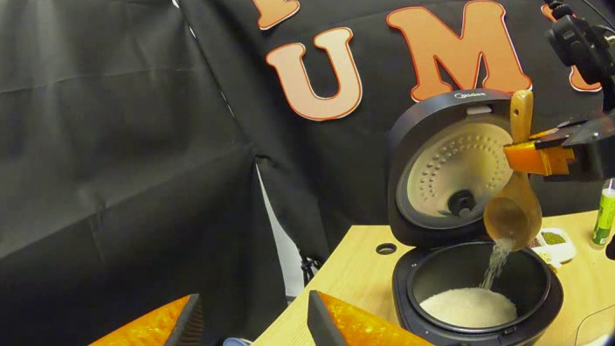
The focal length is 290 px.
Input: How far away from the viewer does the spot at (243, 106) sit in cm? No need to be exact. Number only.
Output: 106
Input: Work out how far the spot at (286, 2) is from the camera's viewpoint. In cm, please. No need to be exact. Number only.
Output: 80
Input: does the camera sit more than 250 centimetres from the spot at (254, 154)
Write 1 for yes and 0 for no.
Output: 0
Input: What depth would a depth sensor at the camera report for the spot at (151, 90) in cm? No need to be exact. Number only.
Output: 74
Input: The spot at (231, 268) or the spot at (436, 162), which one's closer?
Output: spot at (436, 162)
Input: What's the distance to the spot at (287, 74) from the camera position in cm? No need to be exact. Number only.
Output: 92
